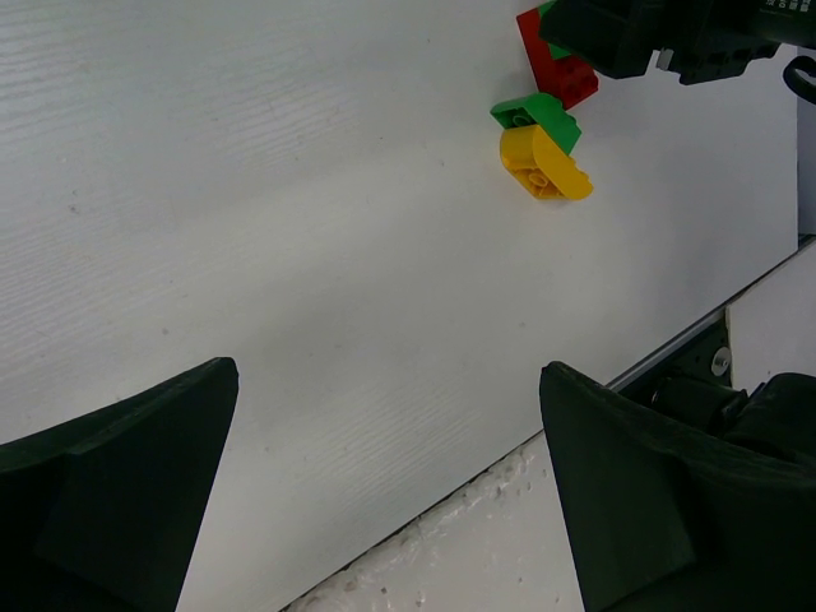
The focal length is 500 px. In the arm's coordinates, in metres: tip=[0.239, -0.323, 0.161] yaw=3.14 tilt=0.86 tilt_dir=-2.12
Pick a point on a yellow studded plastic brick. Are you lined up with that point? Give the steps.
Yellow studded plastic brick: at (548, 172)
Going straight down, the gripper lands at: (259, 304)
Gap right in the picture ≈ 0.169 m
Gap up in the picture ≈ 0.073 m
Picture right, in the arm's axes = (cos(yaw), sin(yaw)) = (cos(3.14), sin(3.14)) = (-1.000, 0.002)
Picture up, in the arm's axes = (-sin(yaw), cos(yaw)) = (-0.002, -1.000)
Move = gap right × picture right + gap up × picture up = 0.169 × (-1.000, 0.002) + 0.073 × (-0.002, -1.000) = (-0.169, -0.073) m
Goal = tip + move = (0.239, -0.323) + (-0.169, -0.073) = (0.070, -0.396) m
Length of the move = √((-0.169)² + (-0.073)²) = 0.184 m
Lined up (within 0.02 m)? 0.184 ≥ 0.02, so no
